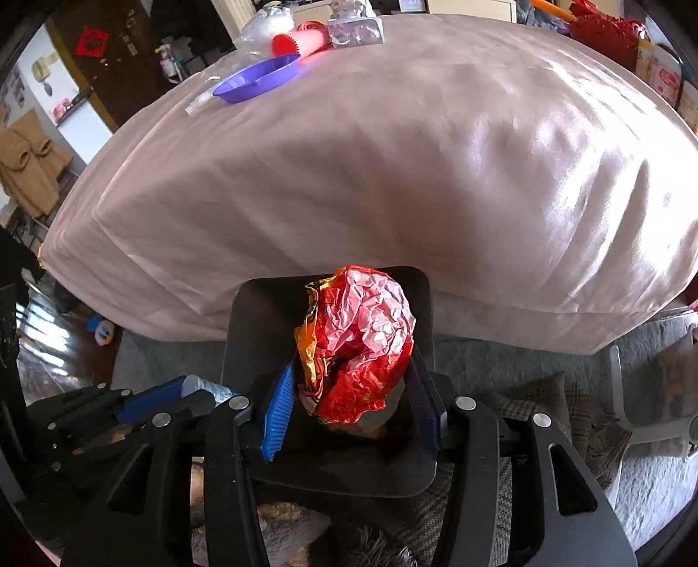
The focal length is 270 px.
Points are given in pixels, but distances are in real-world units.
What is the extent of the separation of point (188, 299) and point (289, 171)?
0.738ft

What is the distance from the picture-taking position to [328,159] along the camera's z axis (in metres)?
0.115

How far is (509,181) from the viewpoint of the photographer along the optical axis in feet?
0.340

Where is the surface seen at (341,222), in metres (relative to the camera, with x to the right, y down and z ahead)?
(-0.004, -0.040, 0.162)

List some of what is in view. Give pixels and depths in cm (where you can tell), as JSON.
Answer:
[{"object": "bin", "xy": [244, 314], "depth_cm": 25.4}, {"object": "purple tray", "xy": [258, 78]}]

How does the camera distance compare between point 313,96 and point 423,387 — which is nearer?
point 423,387

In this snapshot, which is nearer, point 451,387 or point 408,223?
point 451,387

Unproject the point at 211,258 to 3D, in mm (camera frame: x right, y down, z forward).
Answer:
(-120, -25, 213)

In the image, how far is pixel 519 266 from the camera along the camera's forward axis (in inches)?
6.12

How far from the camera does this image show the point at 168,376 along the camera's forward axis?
47.9 cm

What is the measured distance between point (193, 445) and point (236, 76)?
264 mm

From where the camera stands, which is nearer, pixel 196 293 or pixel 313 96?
pixel 313 96

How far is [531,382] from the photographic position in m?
0.310

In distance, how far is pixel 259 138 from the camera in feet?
0.364

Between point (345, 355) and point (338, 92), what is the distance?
0.425 ft

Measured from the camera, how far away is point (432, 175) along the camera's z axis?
0.369ft

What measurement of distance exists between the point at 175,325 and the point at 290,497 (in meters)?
0.286

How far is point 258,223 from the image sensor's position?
0.166 m
